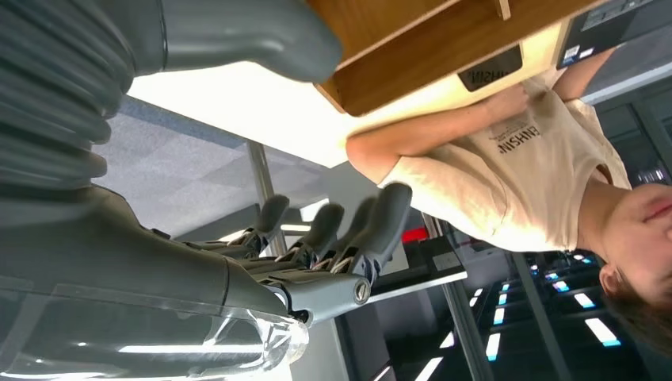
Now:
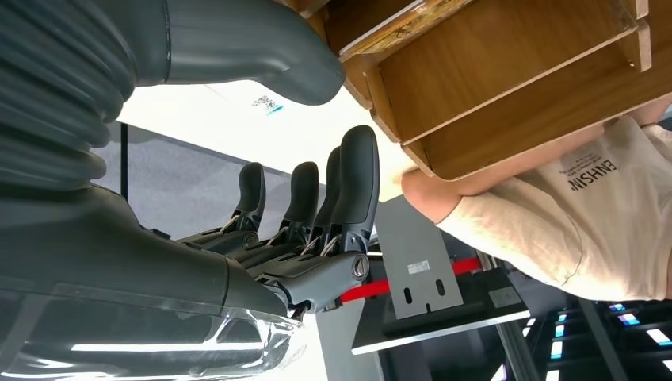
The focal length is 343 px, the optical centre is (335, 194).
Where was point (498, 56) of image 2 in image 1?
[392, 0]
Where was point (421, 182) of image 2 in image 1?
[363, 143]
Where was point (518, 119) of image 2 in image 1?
[414, 60]
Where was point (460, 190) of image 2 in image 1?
[398, 150]
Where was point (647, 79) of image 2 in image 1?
[509, 27]
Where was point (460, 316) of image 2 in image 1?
[405, 279]
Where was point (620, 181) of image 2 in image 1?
[542, 144]
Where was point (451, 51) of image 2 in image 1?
out of view
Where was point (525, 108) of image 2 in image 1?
[420, 50]
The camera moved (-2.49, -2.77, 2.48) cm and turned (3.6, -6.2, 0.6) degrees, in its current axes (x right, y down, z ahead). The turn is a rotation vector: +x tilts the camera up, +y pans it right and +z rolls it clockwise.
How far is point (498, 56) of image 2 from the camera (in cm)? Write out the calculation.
In image 1: (392, 0)
Lens distortion: small
Corrected for the turn = (392, 0) rotated by (-3.6, 6.2, -0.6) degrees = (427, 23)
Parallax in x = 427 - 498 = -71 px
Pixels from centre = 427 - 335 = 92 px
Depth = (focal length × move right - pixels from centre × move ahead) / parallax = (343 × (-2.49) - 92 × 2.48) / (-71) = (-854.07 - 228.16) / (-71) = -1082.23 / (-71) = 15.2 cm
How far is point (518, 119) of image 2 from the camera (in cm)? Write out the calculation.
In image 1: (414, 60)
Lens distortion: small
Corrected for the turn = (414, 60) rotated by (-3.6, 6.2, -0.6) degrees = (451, 80)
Parallax in x = 451 - 518 = -67 px
Pixels from centre = 451 - 335 = 116 px
Depth = (focal length × move right - pixels from centre × move ahead) / parallax = (343 × (-2.49) - 116 × 2.48) / (-67) = (-854.07 - 287.68) / (-67) = -1141.75 / (-67) = 17.0 cm
